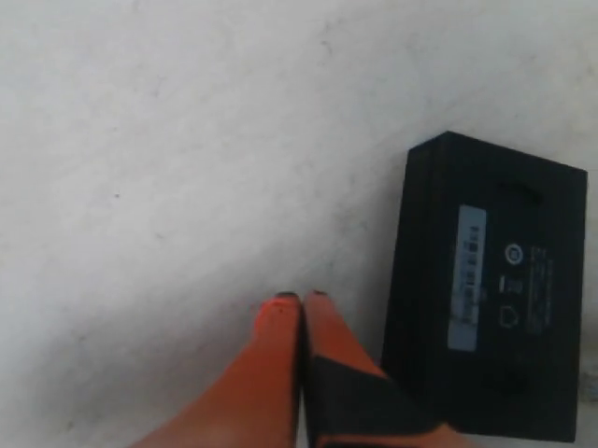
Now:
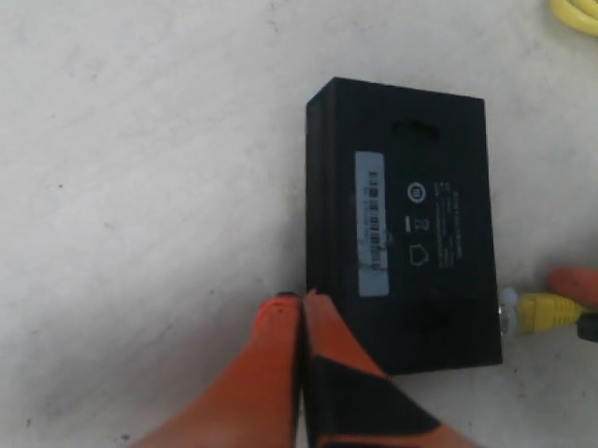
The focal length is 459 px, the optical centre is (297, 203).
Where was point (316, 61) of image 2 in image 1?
[366, 86]
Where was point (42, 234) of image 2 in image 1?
[97, 241]
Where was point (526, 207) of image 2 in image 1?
hidden
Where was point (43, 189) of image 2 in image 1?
[101, 198]
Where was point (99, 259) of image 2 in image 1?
[148, 269]
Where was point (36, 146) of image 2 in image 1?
[97, 156]
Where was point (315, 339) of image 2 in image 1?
on the gripper
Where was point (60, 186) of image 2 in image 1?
[116, 195]
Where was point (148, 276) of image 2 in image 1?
[193, 289]
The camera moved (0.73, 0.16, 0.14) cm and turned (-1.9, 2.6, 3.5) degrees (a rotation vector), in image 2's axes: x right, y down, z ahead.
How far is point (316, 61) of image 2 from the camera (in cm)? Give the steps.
In image 1: (366, 86)
Lens distortion: small
Without the rotation = (366, 86) rotated by (1.9, -2.6, -3.5) degrees = (338, 67)
Shift in x = 338 - 316 = 22 px
Pixels from centre = 338 - 297 = 41 px
Depth = (focal length * move right - pixels from centre * move ahead) / shift = (459 * 0.73 - 41 * 0.14) / 22 = (335.07 - 5.74) / 22 = 329.33 / 22 = 15.0 cm
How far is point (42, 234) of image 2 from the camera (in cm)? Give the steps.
In image 1: (97, 241)
Lens distortion: small
Without the rotation = (97, 241) rotated by (1.9, -2.6, -3.5) degrees = (75, 239)
Shift in x = 75 - 42 = 33 px
Pixels from centre = 75 - 297 = -222 px
Depth = (focal length * move right - pixels from centre * move ahead) / shift = (459 * 0.73 - (-222) * 0.14) / 33 = (335.07 - (-31.08)) / 33 = 366.15 / 33 = 11.1 cm
